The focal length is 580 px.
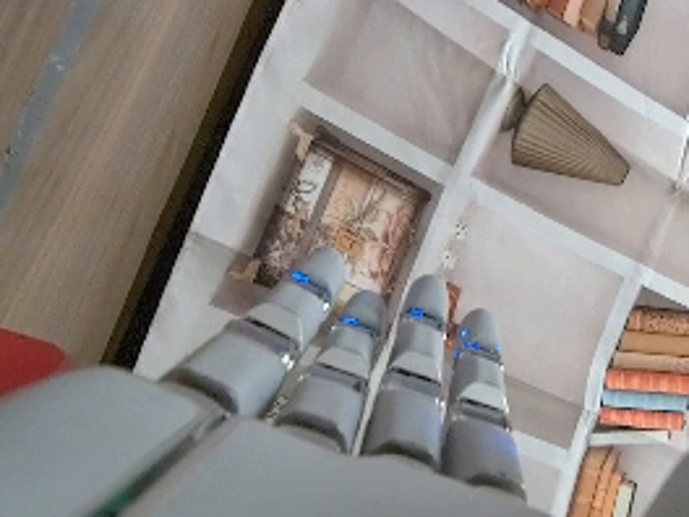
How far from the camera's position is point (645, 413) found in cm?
52.4

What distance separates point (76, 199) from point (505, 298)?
33.7cm

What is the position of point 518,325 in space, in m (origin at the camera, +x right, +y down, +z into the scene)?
(0.167, 0.059, 0.534)

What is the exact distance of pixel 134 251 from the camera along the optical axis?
1.680ft

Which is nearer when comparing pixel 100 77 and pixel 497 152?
pixel 100 77

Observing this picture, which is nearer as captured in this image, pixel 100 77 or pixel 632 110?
pixel 100 77

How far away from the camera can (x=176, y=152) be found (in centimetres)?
51.5

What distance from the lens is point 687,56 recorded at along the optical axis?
54.3cm

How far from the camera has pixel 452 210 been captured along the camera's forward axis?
1.786 ft

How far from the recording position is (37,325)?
0.407 metres

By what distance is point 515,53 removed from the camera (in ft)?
1.764

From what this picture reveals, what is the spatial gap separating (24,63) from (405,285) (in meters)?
0.313

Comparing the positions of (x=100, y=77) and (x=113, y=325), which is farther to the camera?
(x=113, y=325)

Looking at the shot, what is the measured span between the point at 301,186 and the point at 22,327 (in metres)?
0.223

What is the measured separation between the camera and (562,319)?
53.5cm

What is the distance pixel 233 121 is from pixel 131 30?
0.505 feet

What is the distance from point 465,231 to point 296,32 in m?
0.209

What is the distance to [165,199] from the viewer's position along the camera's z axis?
53.0cm

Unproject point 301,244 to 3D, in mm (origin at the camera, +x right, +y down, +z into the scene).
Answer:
(-31, -10, 531)

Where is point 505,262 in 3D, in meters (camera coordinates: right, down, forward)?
(0.155, 0.003, 0.541)

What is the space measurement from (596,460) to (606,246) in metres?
0.199
